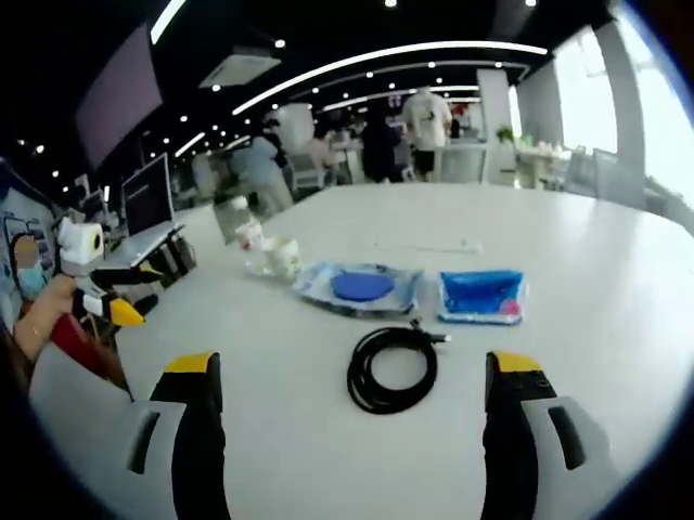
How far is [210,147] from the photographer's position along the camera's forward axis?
158.36 inches

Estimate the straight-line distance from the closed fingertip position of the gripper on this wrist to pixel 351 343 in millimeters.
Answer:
170

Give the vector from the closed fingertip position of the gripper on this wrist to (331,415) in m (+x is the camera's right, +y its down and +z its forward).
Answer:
(-0.033, 0.113, 0.072)

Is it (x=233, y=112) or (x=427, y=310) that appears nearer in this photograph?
(x=427, y=310)

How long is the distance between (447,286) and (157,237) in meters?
0.737

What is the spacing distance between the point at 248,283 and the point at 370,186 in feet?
2.569

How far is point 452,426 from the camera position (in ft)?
0.529

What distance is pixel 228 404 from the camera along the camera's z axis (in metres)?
0.213

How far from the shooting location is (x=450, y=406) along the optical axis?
7.14 inches

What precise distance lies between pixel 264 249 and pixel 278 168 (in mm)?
2844

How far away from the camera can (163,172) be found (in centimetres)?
51.1

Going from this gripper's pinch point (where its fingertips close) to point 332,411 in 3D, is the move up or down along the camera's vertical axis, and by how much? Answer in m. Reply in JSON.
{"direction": "down", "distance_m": 0.110}

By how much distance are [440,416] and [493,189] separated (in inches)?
35.26

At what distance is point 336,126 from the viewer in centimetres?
311.7

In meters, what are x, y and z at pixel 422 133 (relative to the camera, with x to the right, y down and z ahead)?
(0.786, -1.356, 2.224)

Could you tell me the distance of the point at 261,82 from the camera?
3.176 meters

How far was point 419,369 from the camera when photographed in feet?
0.760

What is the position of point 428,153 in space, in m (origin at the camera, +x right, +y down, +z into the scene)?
(0.861, -1.142, 2.291)

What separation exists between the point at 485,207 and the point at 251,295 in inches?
27.03

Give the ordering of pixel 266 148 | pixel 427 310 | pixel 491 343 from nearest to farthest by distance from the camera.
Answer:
pixel 491 343 → pixel 427 310 → pixel 266 148

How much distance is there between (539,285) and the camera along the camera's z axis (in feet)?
0.956

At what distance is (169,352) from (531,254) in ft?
2.395

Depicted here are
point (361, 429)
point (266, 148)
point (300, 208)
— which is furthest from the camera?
point (266, 148)

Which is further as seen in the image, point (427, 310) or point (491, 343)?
point (427, 310)

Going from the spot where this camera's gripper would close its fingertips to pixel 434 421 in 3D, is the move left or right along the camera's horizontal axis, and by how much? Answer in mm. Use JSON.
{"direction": "right", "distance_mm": 70}

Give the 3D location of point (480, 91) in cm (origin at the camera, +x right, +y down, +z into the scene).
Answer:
(288.1, -366.1, 354.9)

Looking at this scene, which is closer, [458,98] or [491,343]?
[491,343]
